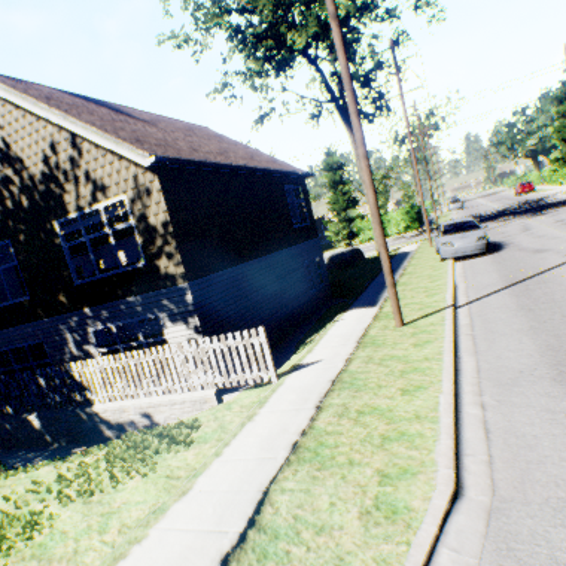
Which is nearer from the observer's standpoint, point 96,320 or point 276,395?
point 276,395

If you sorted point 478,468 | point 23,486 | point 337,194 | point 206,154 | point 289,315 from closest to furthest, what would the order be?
point 478,468, point 23,486, point 206,154, point 289,315, point 337,194

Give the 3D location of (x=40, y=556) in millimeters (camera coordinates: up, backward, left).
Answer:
(-3429, -5346, 3039)

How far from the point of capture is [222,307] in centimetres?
1506

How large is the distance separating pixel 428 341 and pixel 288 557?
6.95 m

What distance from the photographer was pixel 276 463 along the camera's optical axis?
20.7 ft

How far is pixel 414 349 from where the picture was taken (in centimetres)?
1013

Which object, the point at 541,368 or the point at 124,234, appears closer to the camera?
the point at 541,368

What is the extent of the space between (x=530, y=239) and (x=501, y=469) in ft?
66.7

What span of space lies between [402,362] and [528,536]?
5331 mm

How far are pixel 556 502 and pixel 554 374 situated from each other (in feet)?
11.2

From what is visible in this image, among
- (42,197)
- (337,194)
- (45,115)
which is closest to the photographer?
(45,115)

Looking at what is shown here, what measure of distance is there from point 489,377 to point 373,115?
104ft

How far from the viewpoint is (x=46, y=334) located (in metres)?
15.4

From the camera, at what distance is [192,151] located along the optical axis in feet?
54.6

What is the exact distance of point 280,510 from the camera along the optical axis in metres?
5.15

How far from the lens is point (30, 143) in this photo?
1427 centimetres

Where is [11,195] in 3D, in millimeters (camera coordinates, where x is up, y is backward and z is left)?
(2792, -14861, 8802)

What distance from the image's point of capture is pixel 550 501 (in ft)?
15.1

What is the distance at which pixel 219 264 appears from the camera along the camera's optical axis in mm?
15519

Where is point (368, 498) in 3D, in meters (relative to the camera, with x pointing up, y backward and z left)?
(-2.33, -5.05, -0.91)

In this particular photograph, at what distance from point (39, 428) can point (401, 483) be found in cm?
1151

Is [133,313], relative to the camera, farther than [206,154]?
No
